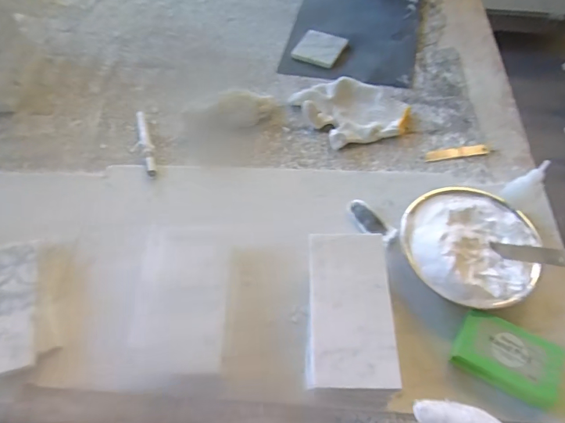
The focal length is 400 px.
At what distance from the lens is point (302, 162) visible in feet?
1.936

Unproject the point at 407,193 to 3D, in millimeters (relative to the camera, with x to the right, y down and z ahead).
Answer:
(170, -25, 546)

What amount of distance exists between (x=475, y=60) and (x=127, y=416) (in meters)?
0.733

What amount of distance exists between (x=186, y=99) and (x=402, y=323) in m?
0.488

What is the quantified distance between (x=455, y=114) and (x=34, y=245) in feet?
2.022

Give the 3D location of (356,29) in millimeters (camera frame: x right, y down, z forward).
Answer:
(137, -338, 746)

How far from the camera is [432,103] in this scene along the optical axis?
25.16 inches

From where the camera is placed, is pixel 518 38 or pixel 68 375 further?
pixel 518 38

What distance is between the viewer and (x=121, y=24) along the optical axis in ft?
2.629

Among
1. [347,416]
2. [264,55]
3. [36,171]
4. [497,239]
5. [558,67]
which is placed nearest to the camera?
[347,416]

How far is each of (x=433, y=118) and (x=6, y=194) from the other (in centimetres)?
65.3

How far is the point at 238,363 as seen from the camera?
436mm

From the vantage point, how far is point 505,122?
60.7 cm

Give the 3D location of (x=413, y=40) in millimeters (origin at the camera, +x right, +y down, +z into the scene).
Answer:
(230, -301, 706)

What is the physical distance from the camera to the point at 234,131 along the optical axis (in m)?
0.617

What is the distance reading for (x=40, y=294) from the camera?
0.479 meters

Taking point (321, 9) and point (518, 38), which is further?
point (518, 38)

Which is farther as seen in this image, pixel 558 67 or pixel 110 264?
pixel 558 67

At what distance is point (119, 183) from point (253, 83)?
0.274 m

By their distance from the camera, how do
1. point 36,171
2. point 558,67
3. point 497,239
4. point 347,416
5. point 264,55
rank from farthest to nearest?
point 558,67 > point 264,55 > point 36,171 > point 497,239 > point 347,416

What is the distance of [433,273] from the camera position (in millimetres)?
431

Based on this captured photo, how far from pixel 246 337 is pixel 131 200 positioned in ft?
0.855

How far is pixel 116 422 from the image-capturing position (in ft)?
1.395
